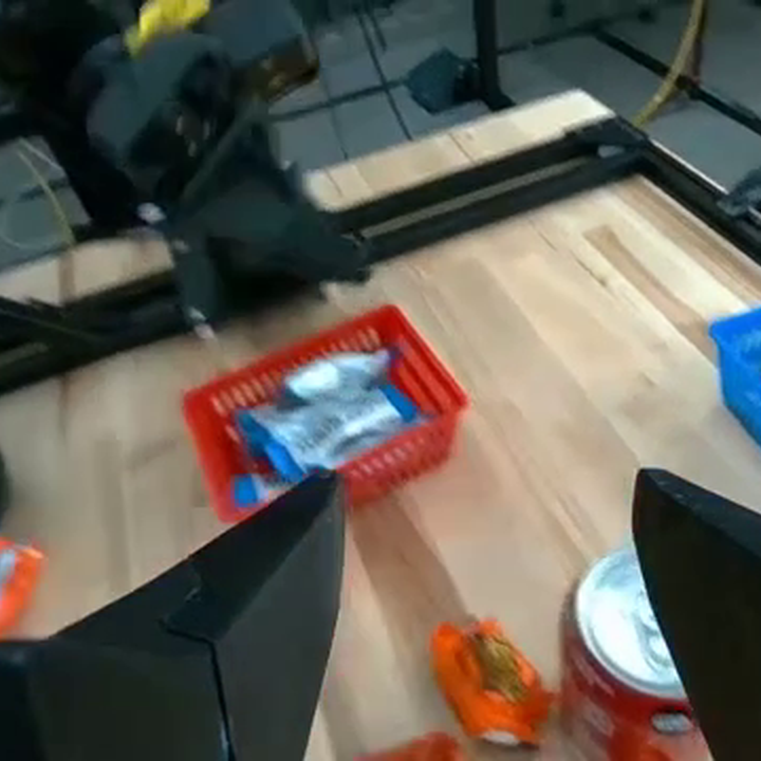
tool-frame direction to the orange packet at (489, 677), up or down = down
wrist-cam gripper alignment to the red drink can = 0.053 metres right, 0.130 metres down
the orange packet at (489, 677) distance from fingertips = 0.242 metres
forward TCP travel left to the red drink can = 0.077 metres
